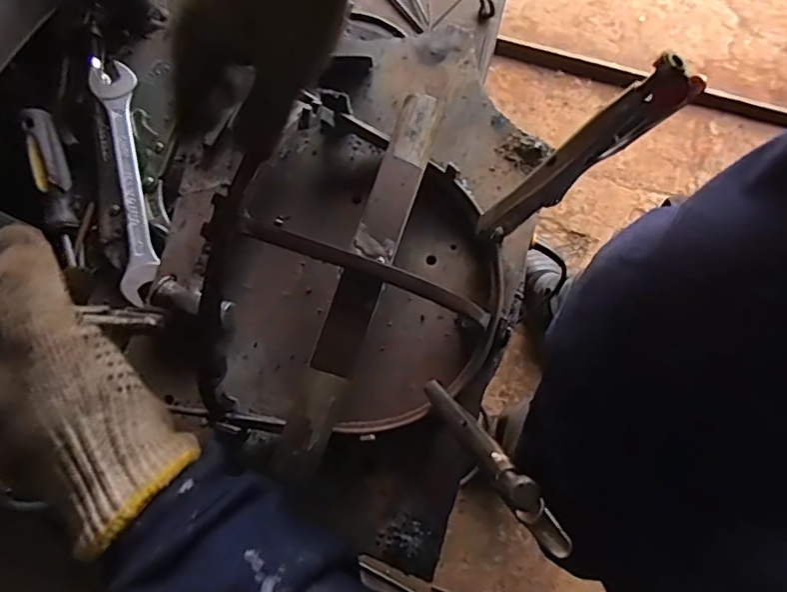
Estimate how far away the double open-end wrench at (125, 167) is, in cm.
47.2
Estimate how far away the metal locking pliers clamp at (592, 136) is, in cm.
34.6
